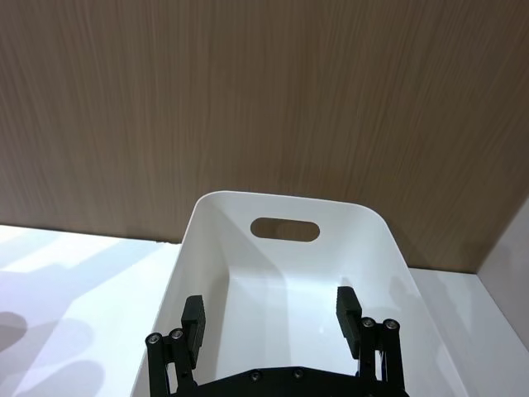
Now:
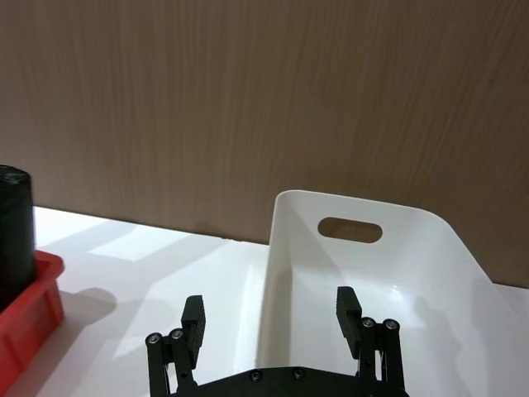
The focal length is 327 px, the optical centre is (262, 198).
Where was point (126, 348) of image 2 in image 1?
[30, 382]
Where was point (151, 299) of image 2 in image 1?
[69, 319]
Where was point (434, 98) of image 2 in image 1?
[363, 84]
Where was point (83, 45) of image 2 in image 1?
out of view
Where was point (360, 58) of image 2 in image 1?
[279, 42]
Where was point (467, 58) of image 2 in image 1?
[395, 40]
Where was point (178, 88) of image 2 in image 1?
[79, 83]
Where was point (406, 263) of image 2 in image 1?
[346, 260]
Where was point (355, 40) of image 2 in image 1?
[270, 22]
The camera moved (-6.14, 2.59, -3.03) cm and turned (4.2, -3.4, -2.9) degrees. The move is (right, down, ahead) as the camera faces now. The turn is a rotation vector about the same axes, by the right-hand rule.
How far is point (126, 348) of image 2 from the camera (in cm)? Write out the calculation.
Same point in image 1: (30, 382)
Lens distortion: small
With the camera's turn undone = (30, 382) rotated by (-4.2, 3.4, 2.9) degrees = (39, 395)
Disparity in x = 39 - 126 = -87 px
Pixels from centre = 39 - 262 = -223 px
Depth = (focal length · move right - pixels from centre · move ahead) / disparity = (327 · (-6.14) - (-223) · (-3.03)) / (-87) = (-2007.78 - 675.69) / (-87) = -2683.47 / (-87) = 30.8 cm
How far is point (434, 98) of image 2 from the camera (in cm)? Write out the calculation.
Same point in image 1: (363, 84)
Lens distortion: small
With the camera's turn undone = (363, 84) rotated by (-4.2, 3.4, 2.9) degrees = (387, 114)
Disparity in x = 387 - 434 = -47 px
Pixels from centre = 387 - 262 = 125 px
Depth = (focal length · move right - pixels from centre · move ahead) / disparity = (327 · (-6.14) - 125 · (-3.03)) / (-47) = (-2007.78 - (-378.75)) / (-47) = -1629.03 / (-47) = 34.7 cm
